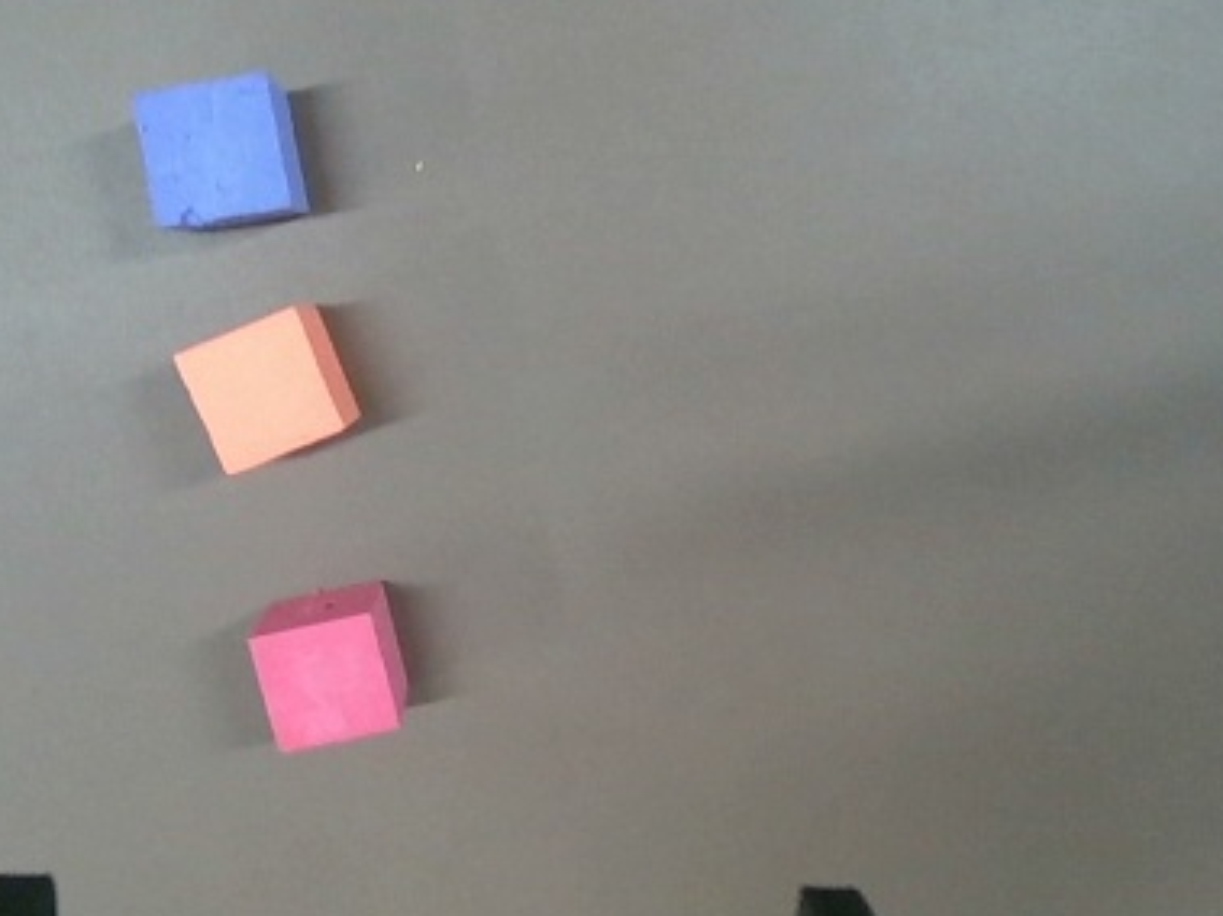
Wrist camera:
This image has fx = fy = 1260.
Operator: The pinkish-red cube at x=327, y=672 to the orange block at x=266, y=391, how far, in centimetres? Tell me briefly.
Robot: roughly 13.6 centimeters
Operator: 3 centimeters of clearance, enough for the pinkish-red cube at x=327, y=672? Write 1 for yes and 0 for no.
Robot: 0
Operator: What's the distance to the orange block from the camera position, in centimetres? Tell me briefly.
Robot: It's roughly 55.9 centimeters from the lens.
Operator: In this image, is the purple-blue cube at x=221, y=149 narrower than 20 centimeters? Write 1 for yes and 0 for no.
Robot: 1
